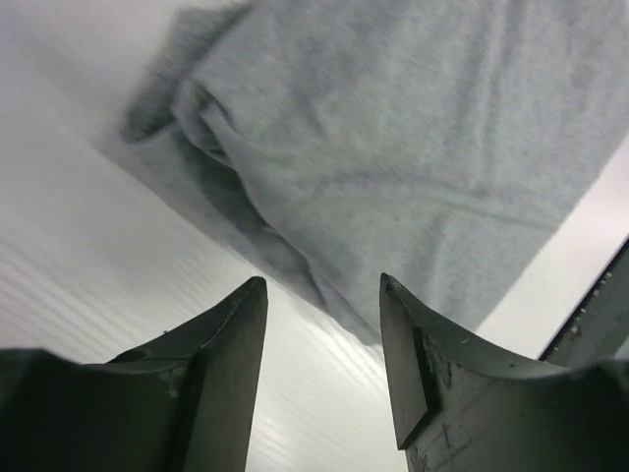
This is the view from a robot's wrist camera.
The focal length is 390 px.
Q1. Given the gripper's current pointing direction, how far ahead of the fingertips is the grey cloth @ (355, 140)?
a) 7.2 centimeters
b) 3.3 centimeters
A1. a

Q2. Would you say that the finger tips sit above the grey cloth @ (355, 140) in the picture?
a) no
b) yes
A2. a

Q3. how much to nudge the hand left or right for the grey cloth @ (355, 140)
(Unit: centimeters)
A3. right: 1.5 centimeters

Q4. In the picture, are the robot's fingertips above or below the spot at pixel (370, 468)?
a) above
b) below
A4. a

